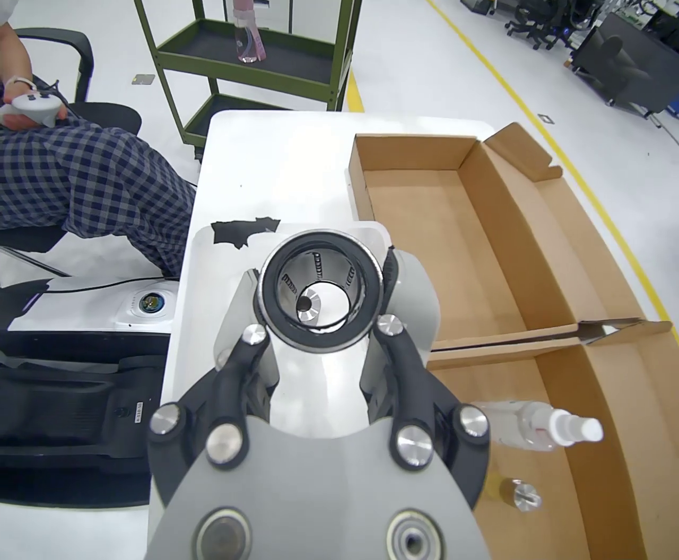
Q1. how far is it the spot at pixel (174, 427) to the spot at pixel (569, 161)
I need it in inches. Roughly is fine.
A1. ~89 inches

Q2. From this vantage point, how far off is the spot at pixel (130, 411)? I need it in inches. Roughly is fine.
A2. ~20 inches

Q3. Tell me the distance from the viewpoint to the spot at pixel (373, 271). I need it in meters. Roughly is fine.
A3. ~0.11 meters

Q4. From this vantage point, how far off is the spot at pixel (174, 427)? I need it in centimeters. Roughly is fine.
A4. ~7 centimeters

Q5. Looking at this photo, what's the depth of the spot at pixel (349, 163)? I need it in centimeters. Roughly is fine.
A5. ~42 centimeters

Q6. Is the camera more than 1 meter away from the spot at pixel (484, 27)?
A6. yes

